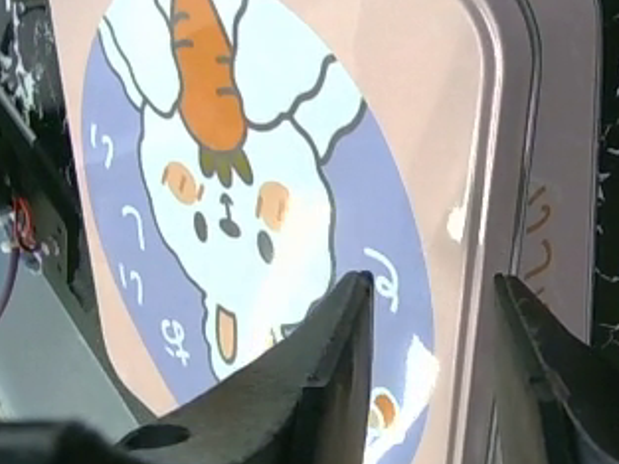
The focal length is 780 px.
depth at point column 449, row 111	151 mm
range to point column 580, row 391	84 mm
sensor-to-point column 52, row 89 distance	506 mm
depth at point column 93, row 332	585 mm
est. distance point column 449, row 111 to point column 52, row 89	405 mm
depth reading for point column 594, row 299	210 mm
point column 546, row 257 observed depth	177 mm
